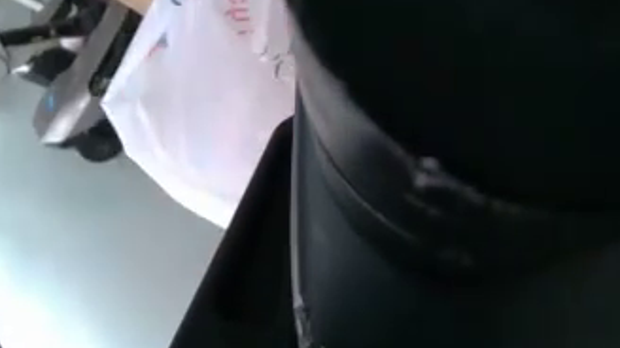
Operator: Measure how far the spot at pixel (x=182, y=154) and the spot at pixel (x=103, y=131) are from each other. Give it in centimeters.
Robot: 156.2 cm
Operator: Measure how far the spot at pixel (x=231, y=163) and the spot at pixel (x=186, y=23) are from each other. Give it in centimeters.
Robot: 8.4 cm
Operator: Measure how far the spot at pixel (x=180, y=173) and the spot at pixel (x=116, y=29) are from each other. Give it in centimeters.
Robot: 158.4 cm
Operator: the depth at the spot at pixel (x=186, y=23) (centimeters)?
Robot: 34.3 cm
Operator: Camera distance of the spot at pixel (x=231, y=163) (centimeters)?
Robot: 37.2 cm
